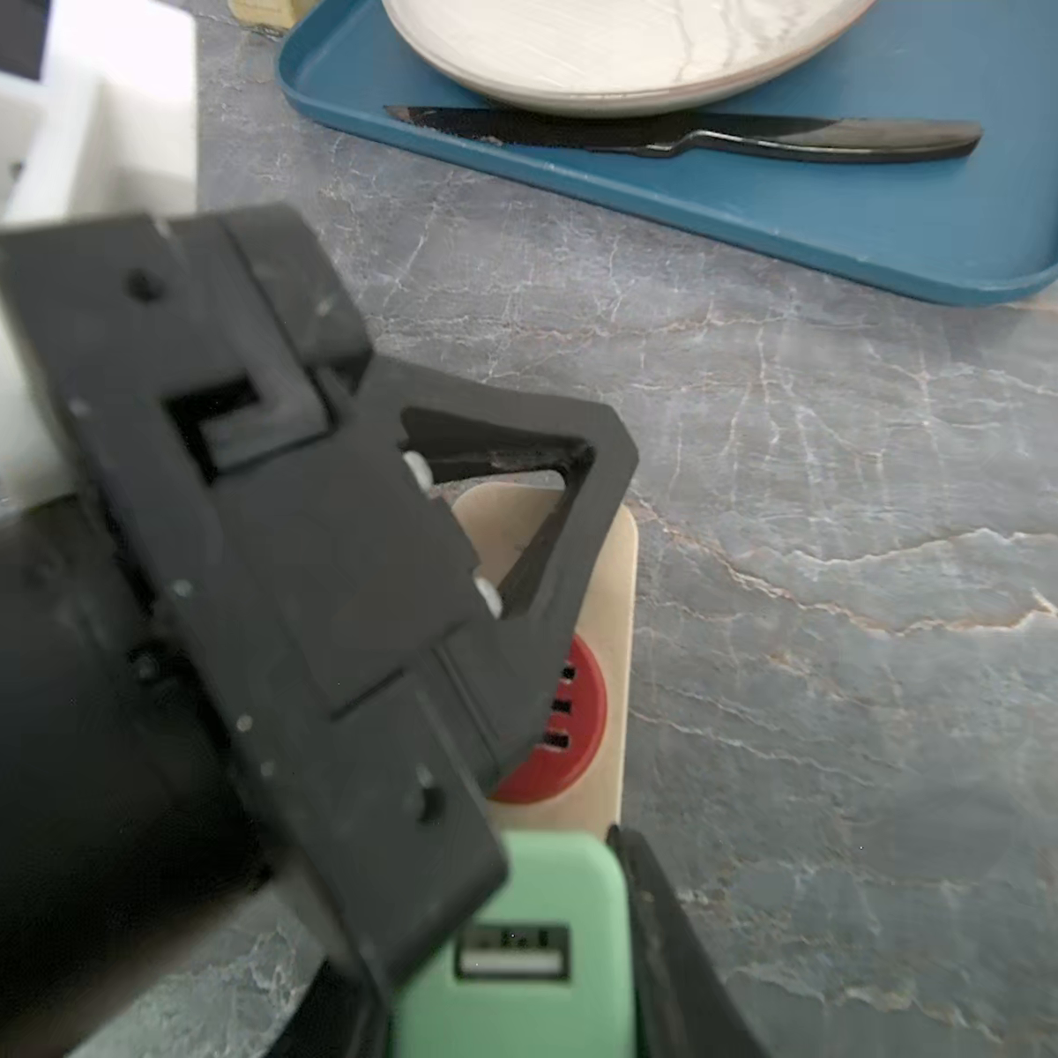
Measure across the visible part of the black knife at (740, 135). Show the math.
Actual span ≈ 20.0 cm
Edge pixels: (417, 126), (976, 143)
Span in the image = √((976 − 417)² + (143 − 126)²) = 559 px
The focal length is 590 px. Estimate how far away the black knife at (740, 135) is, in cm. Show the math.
Distance from the camera = focal length × actual span / span in the image = 590 × 20.0 / 559 = 21.1 cm
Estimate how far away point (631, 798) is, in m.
0.140
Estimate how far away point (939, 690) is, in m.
0.143
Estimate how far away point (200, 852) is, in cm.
6.2
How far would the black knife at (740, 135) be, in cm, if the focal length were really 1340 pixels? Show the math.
Distance from the camera = focal length × actual span / span in the image = 1340 × 20.0 / 559 = 47.9 cm
